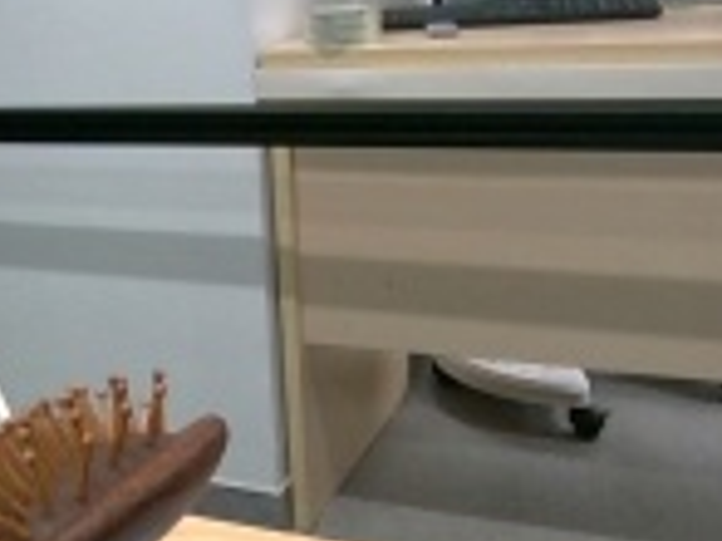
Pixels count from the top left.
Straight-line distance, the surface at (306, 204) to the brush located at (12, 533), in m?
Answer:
roughly 1.312m
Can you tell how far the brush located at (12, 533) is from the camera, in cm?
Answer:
21.0cm or so.
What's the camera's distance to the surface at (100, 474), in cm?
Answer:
Depth: 22.8cm.
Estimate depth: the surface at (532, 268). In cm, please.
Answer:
Somewhere near 145.5cm.
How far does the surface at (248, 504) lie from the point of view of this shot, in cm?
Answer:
166.5cm.
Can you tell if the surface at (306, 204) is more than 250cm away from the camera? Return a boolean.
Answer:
False
